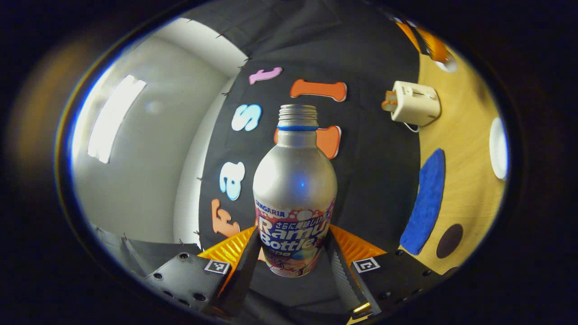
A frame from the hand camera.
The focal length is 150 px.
**Distance between the spot at x=254, y=91 and the spot at x=233, y=200 please
Use inches. No need to be exact. Digits only.**
27

**Which one's further back, the spot at x=332, y=114 or the spot at x=254, y=91?**
spot at x=254, y=91

**Where along the depth axis is the spot at x=267, y=90, counting from the camera in inches? No need to be exact. Digits only.**
27

**Checking: how far is the spot at x=342, y=111 from my camera right now in inches? No need to be exact. Digits only.**
20

**Depth-wise, the spot at x=233, y=200 or the spot at x=353, y=80: which comes first?**
spot at x=353, y=80

**What is the distance between the camera and the spot at x=379, y=127 in inches? No need to be exact. Digits only.**
17

